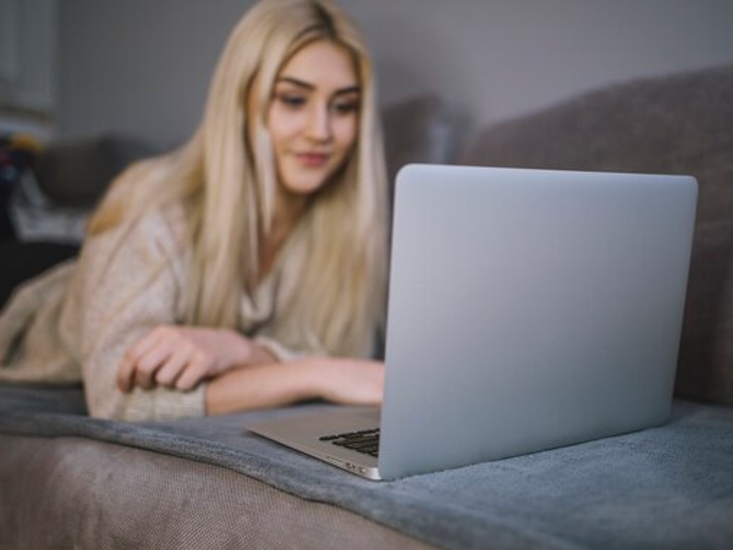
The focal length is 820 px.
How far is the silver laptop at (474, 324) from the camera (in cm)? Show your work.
Edge pixels: (256, 424), (665, 421)
True size ≈ 33.4 cm
Size in the image = √((665 - 256)² + (424 - 421)²) = 409 px
Distance from the camera = focal length × true size / size in the image = 820 × 33.4 / 409 = 67.0 cm
